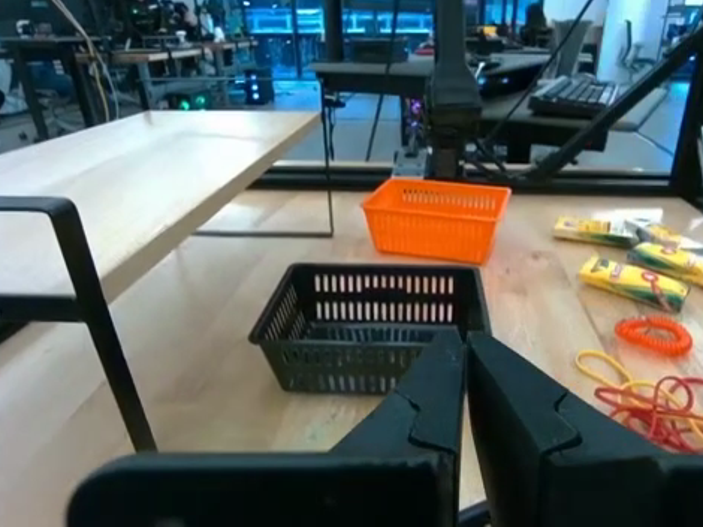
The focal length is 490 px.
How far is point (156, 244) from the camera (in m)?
0.226
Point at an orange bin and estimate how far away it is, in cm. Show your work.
Position in the image: (433, 219)
Edge pixels: (364, 214), (496, 226)
Size in the image = sqrt((496 - 364)**2 + (226 - 214)**2) = 133 px
Real size ~ 14.4 cm
Distance = focal length * real size / size in the image = 490 * 14.4 / 133 = 53.1 cm
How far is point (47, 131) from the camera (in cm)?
319.9
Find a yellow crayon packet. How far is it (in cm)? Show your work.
Position in the image: (602, 232)
Edge pixels: (555, 225), (636, 236)
Size in the image = sqrt((636 - 555)**2 + (236 - 225)**2) = 82 px
Real size ~ 9.4 cm
Distance = focal length * real size / size in the image = 490 * 9.4 / 82 = 56.2 cm
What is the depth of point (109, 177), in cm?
31.1
